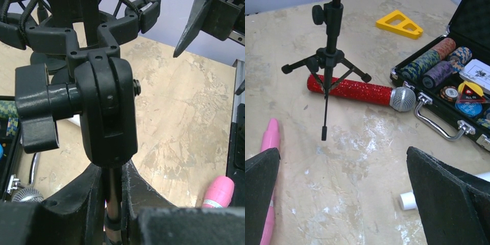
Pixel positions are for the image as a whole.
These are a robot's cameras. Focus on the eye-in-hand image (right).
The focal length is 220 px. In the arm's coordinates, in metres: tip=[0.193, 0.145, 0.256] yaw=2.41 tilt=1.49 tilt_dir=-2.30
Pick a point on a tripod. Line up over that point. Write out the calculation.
Tripod: at (327, 56)
Going straight down, the gripper lands at: (345, 241)
Error right in the picture ≈ -0.022 m
Error up in the picture ≈ 0.203 m
Picture right, in the arm's axes = (cos(yaw), sin(yaw)) = (cos(2.41), sin(2.41)) = (-0.744, 0.668)
Picture up, in the arm's axes = (-sin(yaw), cos(yaw)) = (-0.668, -0.744)
Move = error right × picture right + error up × picture up = -0.022 × (-0.744, 0.668) + 0.203 × (-0.668, -0.744) = (-0.119, -0.166) m
New position = tip + move = (0.193, 0.145) + (-0.119, -0.166) = (0.074, -0.021) m
Length of the move = √((-0.119)² + (-0.166)²) = 0.204 m
Lined up before moving (within 0.02 m)? 0.204 ≥ 0.02, so no
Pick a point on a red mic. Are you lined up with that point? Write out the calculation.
Red mic: at (353, 91)
Going straight down, the gripper lands at: (345, 241)
Error right in the picture ≈ 0.019 m
Error up in the picture ≈ 0.277 m
Picture right, in the arm's axes = (cos(yaw), sin(yaw)) = (cos(2.41), sin(2.41)) = (-0.744, 0.668)
Picture up, in the arm's axes = (-sin(yaw), cos(yaw)) = (-0.668, -0.744)
Move = error right × picture right + error up × picture up = 0.019 × (-0.744, 0.668) + 0.277 × (-0.668, -0.744) = (-0.199, -0.193) m
New position = tip + move = (0.193, 0.145) + (-0.199, -0.193) = (-0.006, -0.048) m
Length of the move = √((-0.199)² + (-0.193)²) = 0.277 m
Lined up (within 0.02 m)? 0.277 ≥ 0.02, so no
